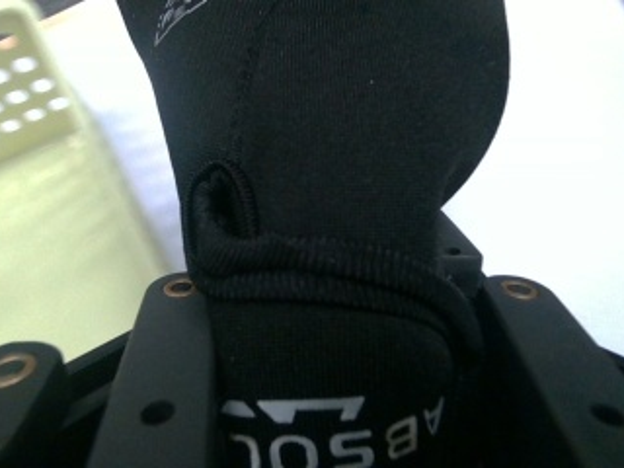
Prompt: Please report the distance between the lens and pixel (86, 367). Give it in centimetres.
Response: 7.1cm.

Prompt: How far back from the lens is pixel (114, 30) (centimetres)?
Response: 29.1cm.

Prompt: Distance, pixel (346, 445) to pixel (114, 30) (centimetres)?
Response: 32.1cm.

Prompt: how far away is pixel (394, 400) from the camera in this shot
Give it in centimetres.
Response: 6.4cm.

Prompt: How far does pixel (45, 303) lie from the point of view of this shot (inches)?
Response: 8.7in.

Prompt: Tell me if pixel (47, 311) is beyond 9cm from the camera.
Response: Yes.

